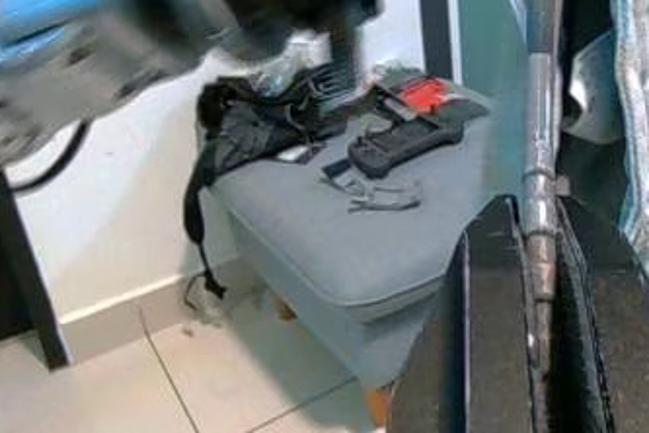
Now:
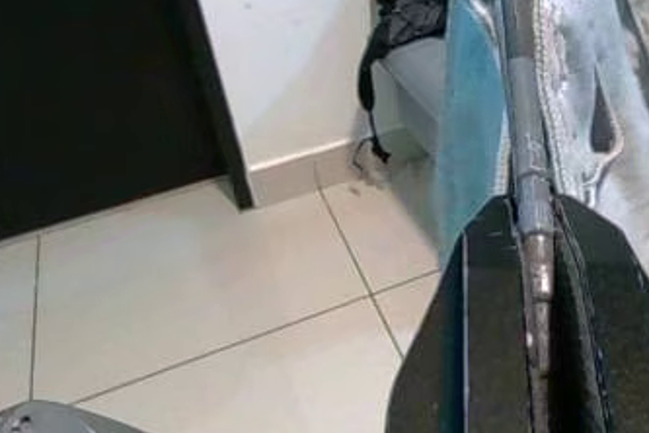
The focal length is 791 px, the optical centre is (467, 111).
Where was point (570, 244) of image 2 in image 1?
on the gripper
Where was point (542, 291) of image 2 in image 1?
on the gripper
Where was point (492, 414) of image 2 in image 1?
on the gripper
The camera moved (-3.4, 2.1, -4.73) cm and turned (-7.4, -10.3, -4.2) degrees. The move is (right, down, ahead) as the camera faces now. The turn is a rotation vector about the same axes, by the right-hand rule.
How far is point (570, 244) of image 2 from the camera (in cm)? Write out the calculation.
In image 1: it moves with the camera, so can't triangulate
Depth ≈ 8.7 cm
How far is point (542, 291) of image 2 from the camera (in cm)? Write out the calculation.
In image 1: it moves with the camera, so can't triangulate
Depth ≈ 8.3 cm
